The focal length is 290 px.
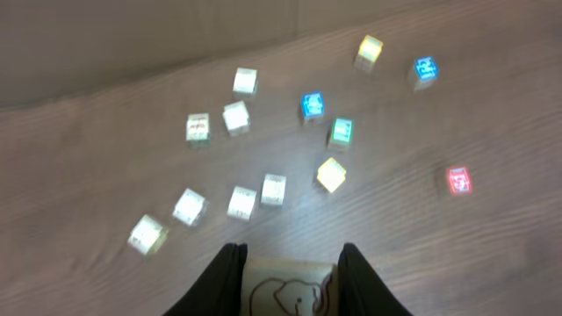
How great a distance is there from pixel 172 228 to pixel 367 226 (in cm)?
27.0

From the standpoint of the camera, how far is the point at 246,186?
41.1 cm

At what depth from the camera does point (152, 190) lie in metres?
0.41

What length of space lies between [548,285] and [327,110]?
0.38m

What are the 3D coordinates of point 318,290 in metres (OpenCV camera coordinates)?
(0.010, 0.037, 0.080)

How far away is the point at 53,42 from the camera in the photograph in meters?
0.38

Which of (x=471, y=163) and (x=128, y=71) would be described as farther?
(x=128, y=71)

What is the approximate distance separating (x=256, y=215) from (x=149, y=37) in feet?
0.98

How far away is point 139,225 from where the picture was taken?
36.4 centimetres

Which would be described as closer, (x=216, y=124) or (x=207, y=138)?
(x=207, y=138)

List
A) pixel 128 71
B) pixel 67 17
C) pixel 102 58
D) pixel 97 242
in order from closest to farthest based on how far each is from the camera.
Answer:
pixel 67 17, pixel 97 242, pixel 102 58, pixel 128 71

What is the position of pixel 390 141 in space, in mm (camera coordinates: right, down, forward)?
(165, -26, 434)

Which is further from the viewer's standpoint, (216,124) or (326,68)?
(326,68)

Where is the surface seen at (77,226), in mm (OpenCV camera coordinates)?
(-283, 95, 392)

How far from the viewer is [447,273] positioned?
38.0 cm

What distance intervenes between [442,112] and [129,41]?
484 millimetres

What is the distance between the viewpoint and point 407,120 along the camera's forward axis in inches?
17.50

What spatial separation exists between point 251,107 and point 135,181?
20.3 centimetres

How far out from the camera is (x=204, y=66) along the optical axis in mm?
469

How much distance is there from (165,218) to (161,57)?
252 millimetres

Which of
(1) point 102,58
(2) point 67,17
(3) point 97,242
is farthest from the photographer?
(1) point 102,58

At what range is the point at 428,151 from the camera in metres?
0.43

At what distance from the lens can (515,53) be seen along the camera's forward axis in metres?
0.48
